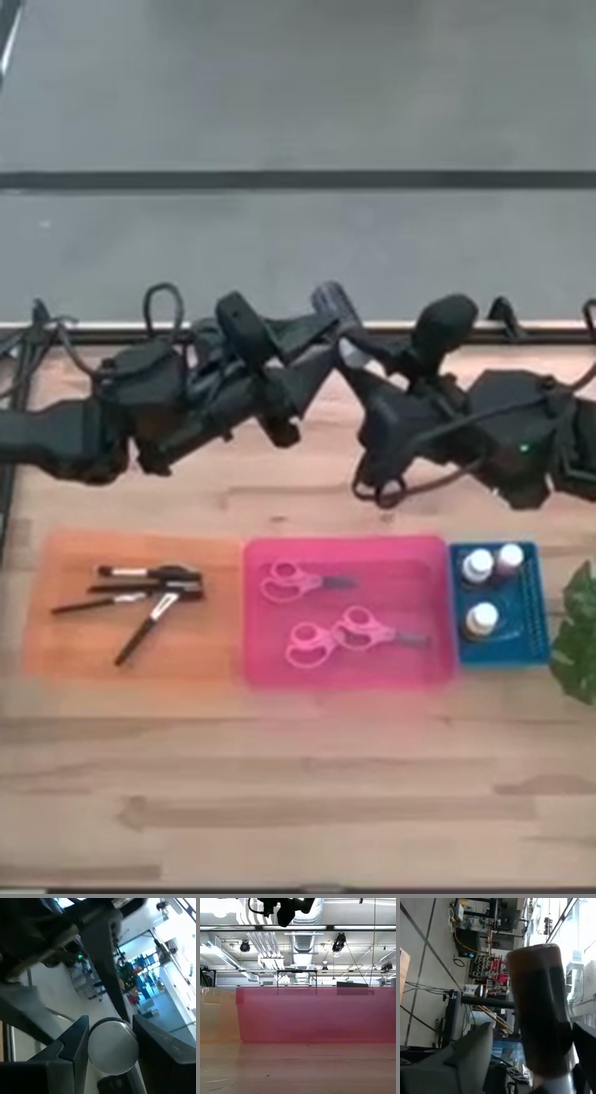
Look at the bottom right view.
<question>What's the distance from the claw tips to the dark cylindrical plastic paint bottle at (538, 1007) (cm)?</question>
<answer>2.1 cm</answer>
